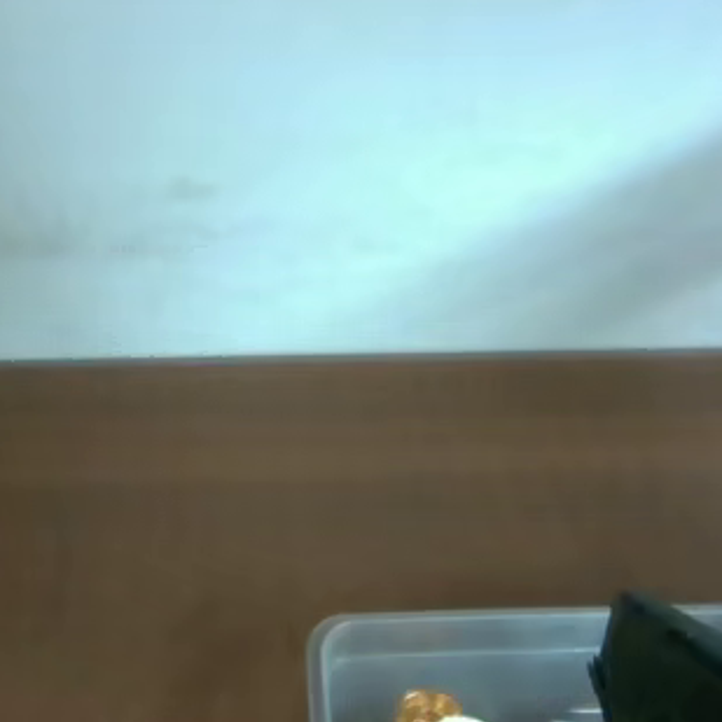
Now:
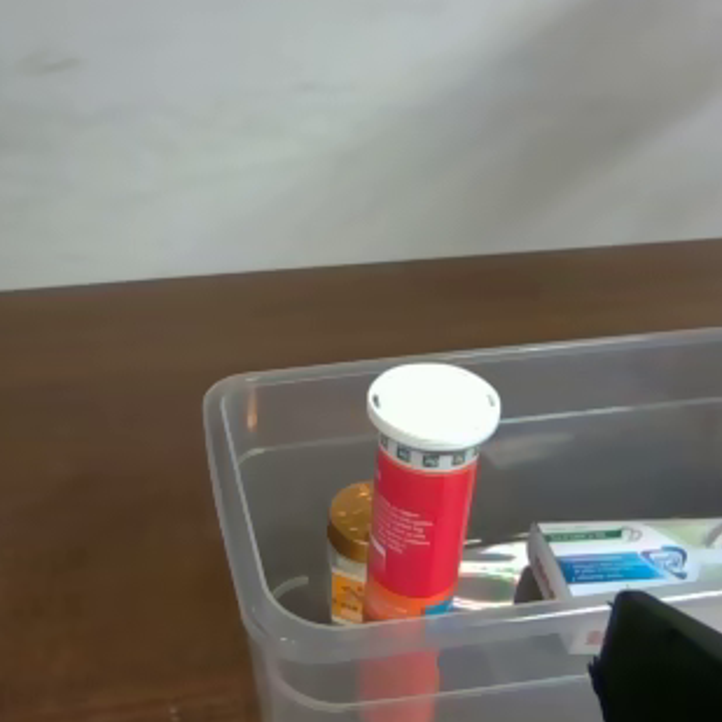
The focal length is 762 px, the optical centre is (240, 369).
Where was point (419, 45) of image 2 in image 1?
[538, 178]
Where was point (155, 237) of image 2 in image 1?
[274, 323]
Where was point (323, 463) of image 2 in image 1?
[394, 669]
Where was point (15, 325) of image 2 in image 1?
[150, 407]
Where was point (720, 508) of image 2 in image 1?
hidden
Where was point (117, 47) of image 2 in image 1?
[253, 176]
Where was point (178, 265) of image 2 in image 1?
[292, 345]
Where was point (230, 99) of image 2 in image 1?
[352, 218]
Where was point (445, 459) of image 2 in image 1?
out of view
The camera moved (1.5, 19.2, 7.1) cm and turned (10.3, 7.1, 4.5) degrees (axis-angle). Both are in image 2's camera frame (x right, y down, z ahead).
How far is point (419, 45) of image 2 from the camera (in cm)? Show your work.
Match in image 1: (538, 178)
Lens distortion: small
With the camera's turn undone = (538, 178) rotated by (-10.3, -7.1, -4.5) degrees = (417, 306)
Disparity in y = 306 − 45 = 261 px
Pixels from centre = 306 − 369 = -63 px
Depth = (focal length × move down − pixels from centre × move ahead) ÷ disparity = (762 × 19.2 − (-63) × 7.1) ÷ 261 = (14630.4 − (-447.3)) ÷ 261 = 15077.7 ÷ 261 = 57.8 cm
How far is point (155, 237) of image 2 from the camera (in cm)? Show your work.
Match in image 1: (274, 323)
Lens distortion: small
With the camera's turn undone = (274, 323) rotated by (-10.3, -7.1, -4.5) degrees = (181, 462)
Disparity in y = 462 − 237 = 225 px
Pixels from centre = 462 − 369 = 93 px
Depth = (focal length × move down − pixels from centre × move ahead) ÷ disparity = (762 × 19.2 − 93 × 7.1) ÷ 225 = (14630.4 − 660.3) ÷ 225 = 13970.1 ÷ 225 = 62.1 cm
